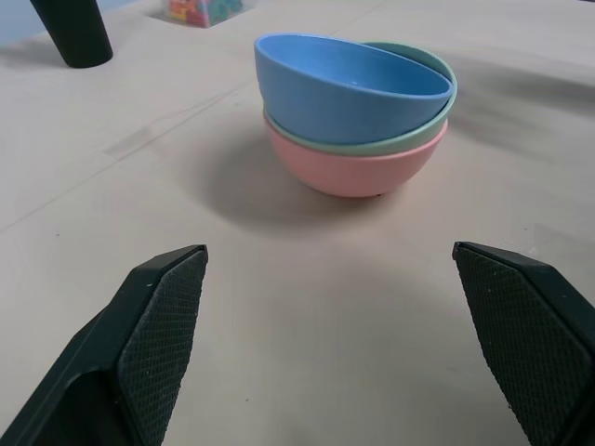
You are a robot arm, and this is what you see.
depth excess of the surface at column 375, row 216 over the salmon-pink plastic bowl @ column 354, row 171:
1.5 inches.
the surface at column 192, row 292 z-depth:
3.6 inches.
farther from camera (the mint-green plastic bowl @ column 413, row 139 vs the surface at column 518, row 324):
The mint-green plastic bowl @ column 413, row 139.
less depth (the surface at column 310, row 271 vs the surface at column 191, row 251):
The surface at column 191, row 251.
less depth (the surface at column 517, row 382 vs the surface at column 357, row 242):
The surface at column 517, row 382.
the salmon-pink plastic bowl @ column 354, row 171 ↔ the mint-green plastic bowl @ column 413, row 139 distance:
1.6 inches.
